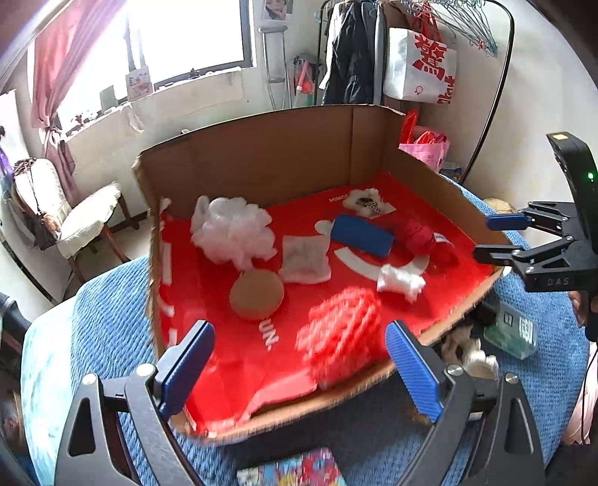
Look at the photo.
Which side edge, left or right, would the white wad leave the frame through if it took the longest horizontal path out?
left
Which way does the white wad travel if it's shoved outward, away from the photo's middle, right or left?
right
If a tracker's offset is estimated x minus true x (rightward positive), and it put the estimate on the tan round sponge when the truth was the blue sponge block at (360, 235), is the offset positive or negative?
negative
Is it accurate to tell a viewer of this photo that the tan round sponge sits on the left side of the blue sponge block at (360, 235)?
yes
